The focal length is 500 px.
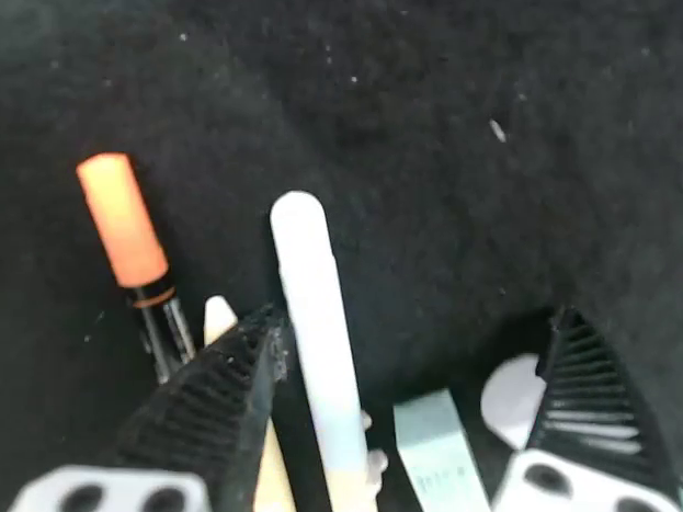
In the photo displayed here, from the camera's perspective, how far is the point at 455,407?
13.3 centimetres

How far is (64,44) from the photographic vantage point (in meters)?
0.097

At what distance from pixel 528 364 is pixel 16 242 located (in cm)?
12.5

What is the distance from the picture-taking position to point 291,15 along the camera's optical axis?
9.5cm

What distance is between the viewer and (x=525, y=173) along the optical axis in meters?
0.108

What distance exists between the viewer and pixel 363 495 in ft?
0.427

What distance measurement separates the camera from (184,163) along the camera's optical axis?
10.6 cm

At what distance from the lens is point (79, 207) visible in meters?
0.110

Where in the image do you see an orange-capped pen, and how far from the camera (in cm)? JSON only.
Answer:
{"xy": [125, 218], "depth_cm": 10.3}

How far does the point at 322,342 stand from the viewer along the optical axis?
113 millimetres

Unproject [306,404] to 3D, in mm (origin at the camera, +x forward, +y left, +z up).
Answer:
(131, 9, -39)

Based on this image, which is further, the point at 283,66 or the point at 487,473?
the point at 487,473

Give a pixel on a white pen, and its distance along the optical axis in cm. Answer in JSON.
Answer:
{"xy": [316, 356], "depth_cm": 11.4}

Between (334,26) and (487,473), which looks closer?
(334,26)

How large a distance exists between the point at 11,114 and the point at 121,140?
2.2 centimetres

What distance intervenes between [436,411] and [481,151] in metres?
0.065

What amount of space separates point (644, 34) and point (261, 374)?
0.336 ft

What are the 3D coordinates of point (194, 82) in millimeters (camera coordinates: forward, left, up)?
(100, 30, 35)
